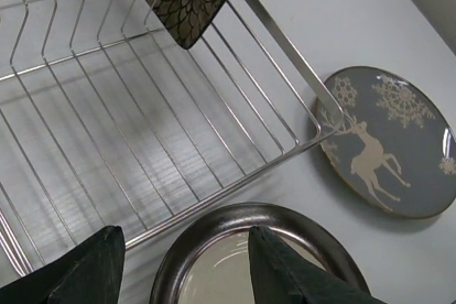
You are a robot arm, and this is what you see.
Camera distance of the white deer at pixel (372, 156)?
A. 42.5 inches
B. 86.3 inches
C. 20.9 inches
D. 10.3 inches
C
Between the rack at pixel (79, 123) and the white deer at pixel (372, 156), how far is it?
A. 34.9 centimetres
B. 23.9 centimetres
A
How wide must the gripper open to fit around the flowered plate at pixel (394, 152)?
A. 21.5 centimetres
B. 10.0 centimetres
A
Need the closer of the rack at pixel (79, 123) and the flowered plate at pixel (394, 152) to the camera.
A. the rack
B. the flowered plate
A
